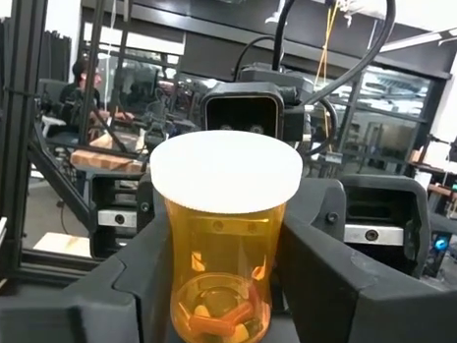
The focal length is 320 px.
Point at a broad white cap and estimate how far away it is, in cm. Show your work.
Location: (224, 171)
Endpoints: (151, 167), (300, 176)
Span in pixels = √((300 - 151)² + (176 - 167)²) = 149 px
Actual span ≈ 4.1 cm
Depth = focal length · actual span / span in pixels = 320 · 4.1 / 149 = 8.8 cm
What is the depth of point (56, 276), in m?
0.52
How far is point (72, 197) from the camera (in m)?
0.50
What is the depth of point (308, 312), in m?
0.08
